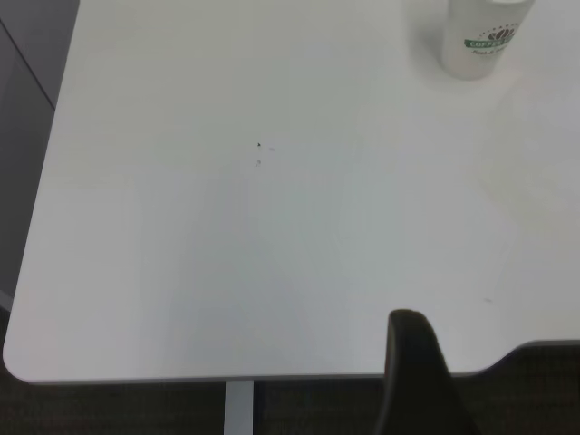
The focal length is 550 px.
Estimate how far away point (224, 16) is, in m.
0.645
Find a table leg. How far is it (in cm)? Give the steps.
Pixel: (238, 416)
Edges: (225, 407), (252, 407)
Size in the image = 252 - 225 = 27 px
Real size ~ 5.8 cm
Distance from the camera = focal length * real size / size in the image = 550 * 5.8 / 27 = 118.1 cm
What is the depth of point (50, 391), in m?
1.252
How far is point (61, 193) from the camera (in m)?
0.547
